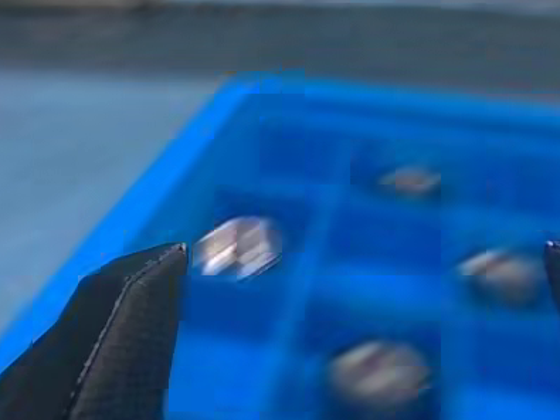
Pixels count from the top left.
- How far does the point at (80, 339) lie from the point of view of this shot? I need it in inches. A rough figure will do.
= 3
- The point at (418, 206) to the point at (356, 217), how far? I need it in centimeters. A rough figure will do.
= 3
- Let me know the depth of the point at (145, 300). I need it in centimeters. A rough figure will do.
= 8
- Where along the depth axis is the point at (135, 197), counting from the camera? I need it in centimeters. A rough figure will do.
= 19
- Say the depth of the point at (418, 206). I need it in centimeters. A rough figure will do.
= 23
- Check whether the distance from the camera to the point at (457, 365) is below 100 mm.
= nope
